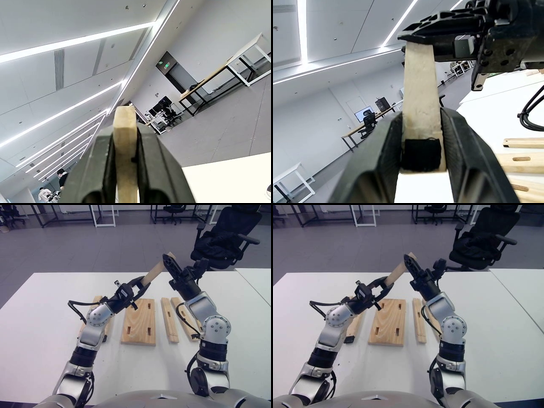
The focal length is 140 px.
Tell me how far into the scene pixel (16, 26) sits, measured from the camera. Spell it out.

One hundred fifty-two centimetres

What is the depth value of the bar at (125, 124)? Spell it out.

Eight centimetres

I'd like the distance from the camera to pixel (11, 1). Spell it out.

One hundred thirty-four centimetres

Distance from camera to pixel (264, 131) minus distance to pixel (99, 147): what is it? Spell it out.

One hundred forty-five centimetres

Give the depth of pixel (96, 154) relative to the camera. Spell it out.

Six centimetres

Estimate depth: pixel (168, 155). Spell it out.

Six centimetres

From the bar at (125, 124), how far is pixel (222, 195)? Spell it out.

Forty-seven centimetres

